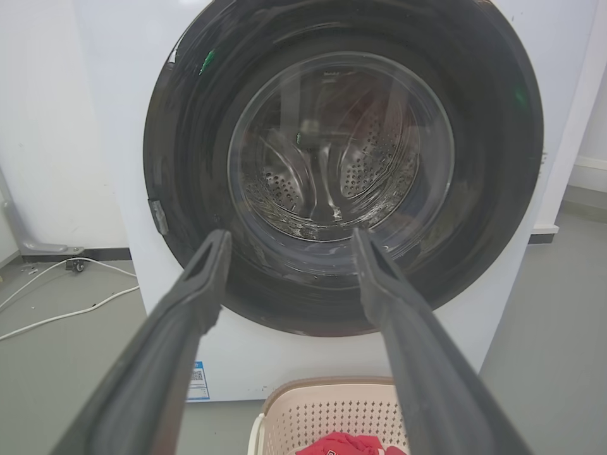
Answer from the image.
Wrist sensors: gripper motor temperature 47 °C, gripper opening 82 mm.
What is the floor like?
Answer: The floor is plain, smooth and grey.
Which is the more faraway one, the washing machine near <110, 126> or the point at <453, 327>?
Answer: The point at <453, 327>
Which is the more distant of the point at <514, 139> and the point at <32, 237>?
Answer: The point at <32, 237>
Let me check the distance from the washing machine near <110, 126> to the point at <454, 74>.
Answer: About 0.415m
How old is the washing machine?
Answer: I can't tell its age from the photo.
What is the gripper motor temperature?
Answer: The gripper motor temperature is 47 °C.
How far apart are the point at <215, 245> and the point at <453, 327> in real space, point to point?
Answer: About 0.570m
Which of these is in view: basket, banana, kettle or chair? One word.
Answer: Basket
